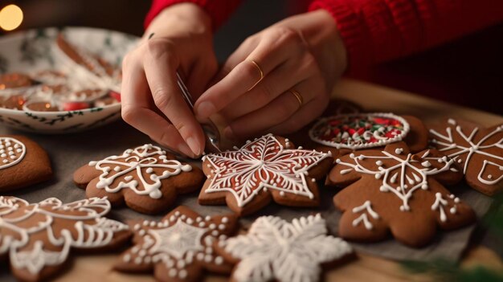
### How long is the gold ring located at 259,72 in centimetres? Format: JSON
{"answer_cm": 1.8}

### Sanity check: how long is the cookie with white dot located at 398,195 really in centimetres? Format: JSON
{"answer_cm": 9.1}

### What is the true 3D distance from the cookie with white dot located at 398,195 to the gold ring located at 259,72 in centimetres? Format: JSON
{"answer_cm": 13.4}

